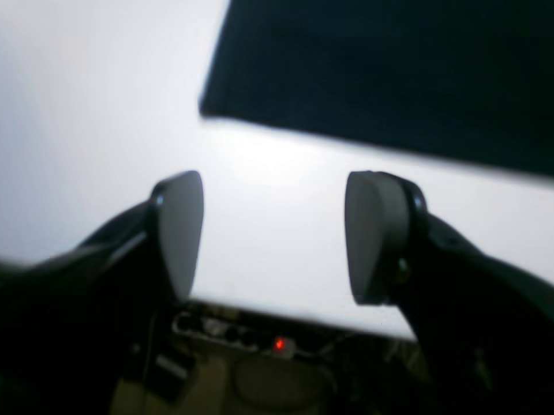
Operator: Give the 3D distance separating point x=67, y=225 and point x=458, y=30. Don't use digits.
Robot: twenty-nine centimetres
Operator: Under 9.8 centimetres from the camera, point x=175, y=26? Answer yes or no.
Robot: no
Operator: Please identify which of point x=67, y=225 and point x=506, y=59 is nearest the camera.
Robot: point x=67, y=225
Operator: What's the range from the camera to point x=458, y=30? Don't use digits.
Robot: twenty-two centimetres
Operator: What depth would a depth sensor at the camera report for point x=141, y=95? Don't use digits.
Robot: twenty centimetres
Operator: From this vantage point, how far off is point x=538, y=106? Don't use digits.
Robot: twenty-one centimetres
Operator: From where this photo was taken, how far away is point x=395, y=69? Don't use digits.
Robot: twenty-one centimetres
